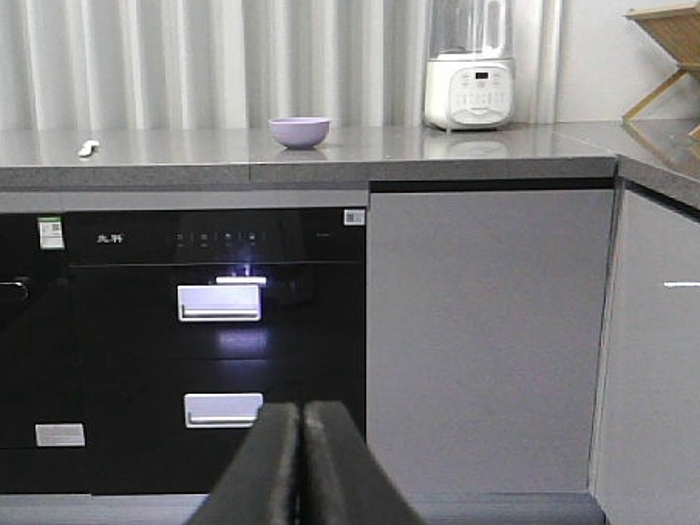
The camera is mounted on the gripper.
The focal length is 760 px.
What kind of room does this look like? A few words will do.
A kitchen
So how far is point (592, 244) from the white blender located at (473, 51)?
0.62 meters.
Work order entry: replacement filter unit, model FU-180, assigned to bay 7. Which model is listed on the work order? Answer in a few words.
Model FU-180
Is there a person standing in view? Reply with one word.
No
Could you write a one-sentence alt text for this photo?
A grey kitchen counter holds a small purple bowl and a white appliance with a clear jar, above black and grey cabinet fronts.
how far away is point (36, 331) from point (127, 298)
0.20 meters.
